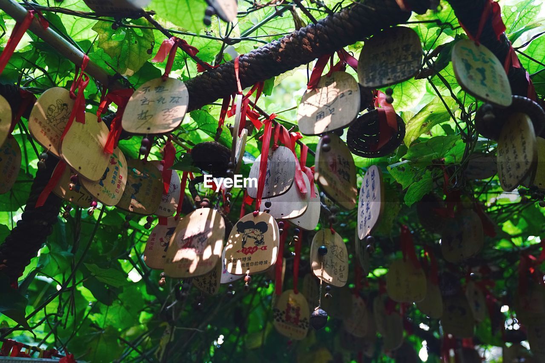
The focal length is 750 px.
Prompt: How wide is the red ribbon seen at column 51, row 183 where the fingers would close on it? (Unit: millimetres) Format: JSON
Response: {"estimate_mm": 12}

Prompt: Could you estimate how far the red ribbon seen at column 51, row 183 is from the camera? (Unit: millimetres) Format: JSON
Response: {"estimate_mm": 953}

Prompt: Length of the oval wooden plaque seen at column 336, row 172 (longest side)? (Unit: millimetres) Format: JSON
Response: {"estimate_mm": 91}

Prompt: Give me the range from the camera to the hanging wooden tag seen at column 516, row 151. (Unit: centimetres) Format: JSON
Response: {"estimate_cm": 86.2}

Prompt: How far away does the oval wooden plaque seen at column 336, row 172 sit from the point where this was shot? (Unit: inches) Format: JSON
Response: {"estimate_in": 34.6}

